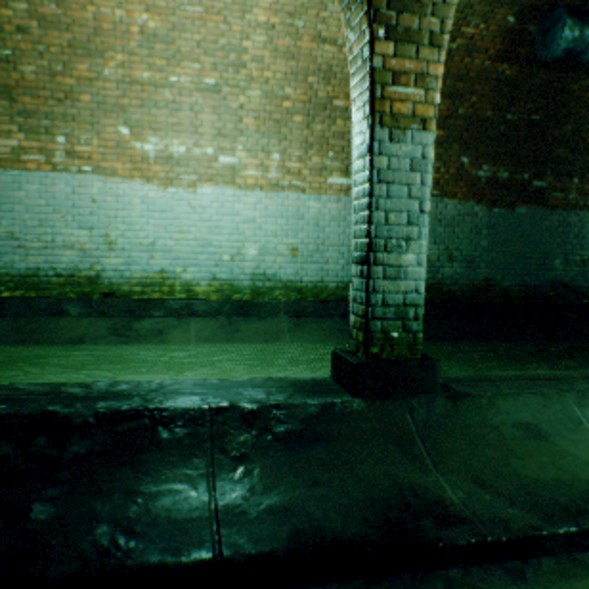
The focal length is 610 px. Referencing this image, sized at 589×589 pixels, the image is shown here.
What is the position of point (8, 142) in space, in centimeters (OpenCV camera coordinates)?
(-359, -195, 831)

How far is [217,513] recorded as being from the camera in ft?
9.92

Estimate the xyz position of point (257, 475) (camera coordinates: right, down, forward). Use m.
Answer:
(-0.18, 0.97, 3.35)

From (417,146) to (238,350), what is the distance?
4.50 metres

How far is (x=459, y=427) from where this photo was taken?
3844 millimetres

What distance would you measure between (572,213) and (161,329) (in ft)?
22.4

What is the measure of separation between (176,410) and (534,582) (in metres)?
2.16

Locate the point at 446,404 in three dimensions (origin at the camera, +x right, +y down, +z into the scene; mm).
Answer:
(1033, 733, 4006)

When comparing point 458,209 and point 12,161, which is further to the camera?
point 458,209

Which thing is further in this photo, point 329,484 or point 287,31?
point 287,31

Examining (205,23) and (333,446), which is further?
(205,23)

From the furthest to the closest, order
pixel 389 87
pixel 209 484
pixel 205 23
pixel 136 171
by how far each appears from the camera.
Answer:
pixel 136 171, pixel 205 23, pixel 389 87, pixel 209 484

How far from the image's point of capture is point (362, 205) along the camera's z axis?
4243 millimetres

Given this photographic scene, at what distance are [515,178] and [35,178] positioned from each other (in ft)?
23.0

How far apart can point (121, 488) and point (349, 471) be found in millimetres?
1188

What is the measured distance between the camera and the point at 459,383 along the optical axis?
4527 millimetres

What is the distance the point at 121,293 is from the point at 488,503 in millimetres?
6611

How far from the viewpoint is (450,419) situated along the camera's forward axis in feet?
12.8

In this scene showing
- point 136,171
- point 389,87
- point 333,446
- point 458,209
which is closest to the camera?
point 333,446

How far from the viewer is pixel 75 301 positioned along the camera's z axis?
853 centimetres

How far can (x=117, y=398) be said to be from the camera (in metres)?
3.97

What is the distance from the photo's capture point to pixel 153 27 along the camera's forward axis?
26.0 ft

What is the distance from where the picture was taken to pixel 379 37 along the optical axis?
3.94 meters
